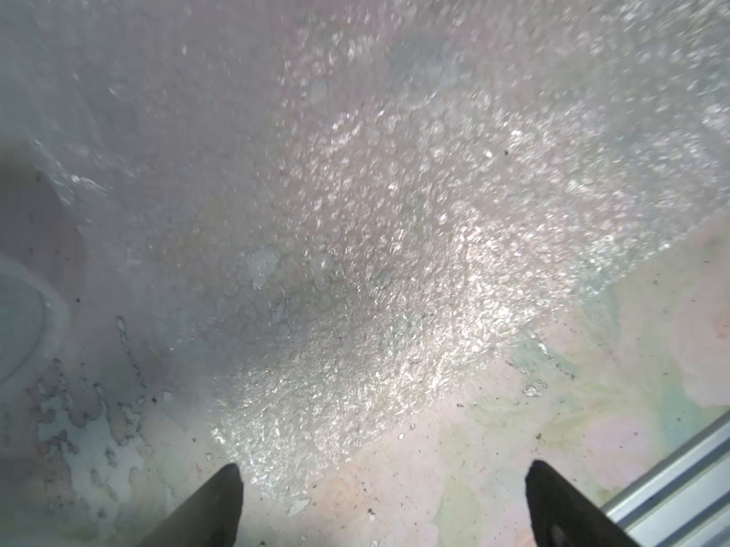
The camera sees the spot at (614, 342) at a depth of 18.0 centimeters.
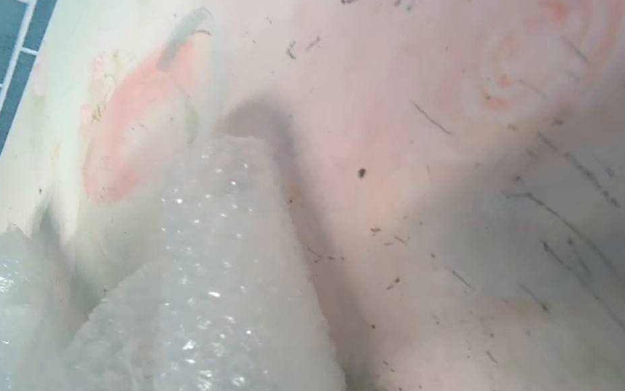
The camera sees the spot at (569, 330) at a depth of 12.5 centimeters.
